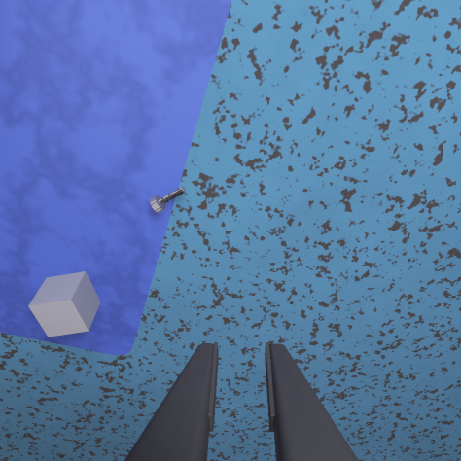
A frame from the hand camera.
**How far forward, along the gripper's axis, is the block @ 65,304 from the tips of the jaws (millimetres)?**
91 mm

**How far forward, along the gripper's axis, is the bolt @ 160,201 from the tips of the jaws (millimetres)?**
110 mm

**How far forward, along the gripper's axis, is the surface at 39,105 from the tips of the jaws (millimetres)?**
113 mm

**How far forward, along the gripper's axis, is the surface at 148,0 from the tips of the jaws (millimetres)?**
112 mm

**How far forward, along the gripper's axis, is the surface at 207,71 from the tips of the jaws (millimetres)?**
114 mm

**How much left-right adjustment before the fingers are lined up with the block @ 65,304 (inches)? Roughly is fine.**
left by 4 in

